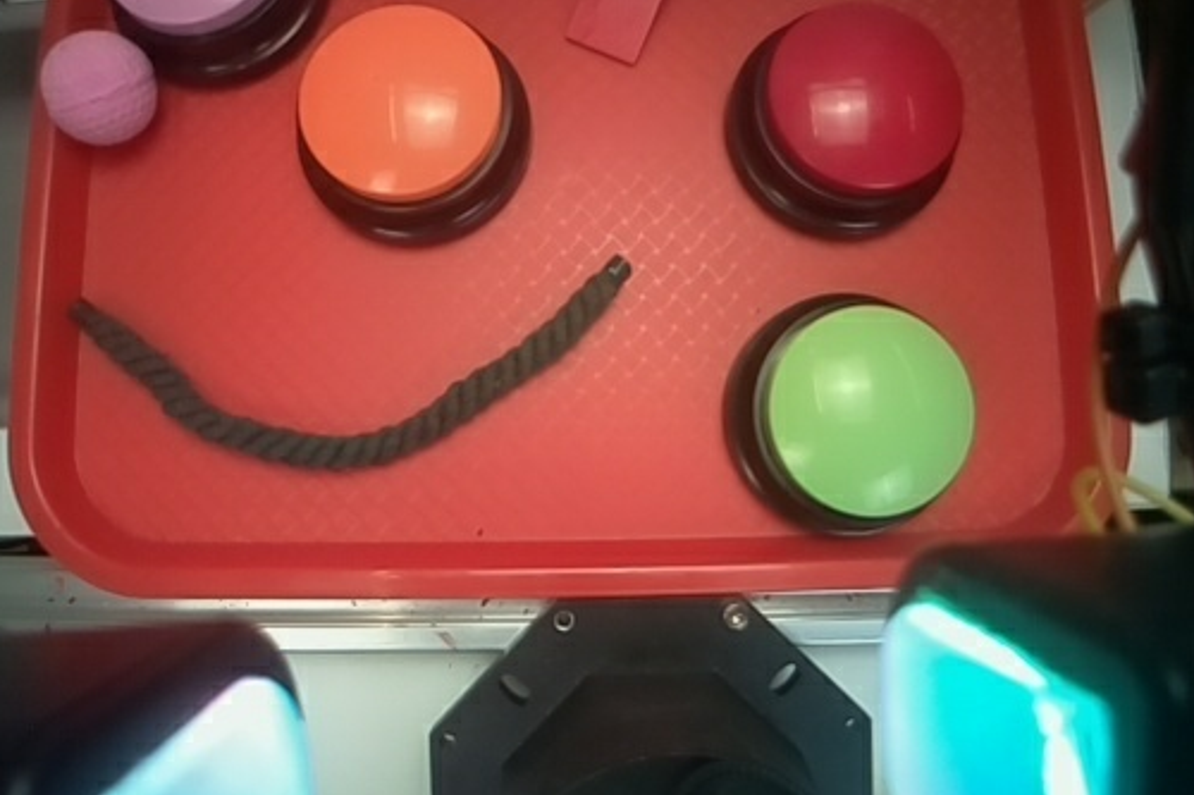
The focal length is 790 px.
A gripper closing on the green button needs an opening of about 7.3 cm.
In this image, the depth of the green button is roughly 26.0 cm.
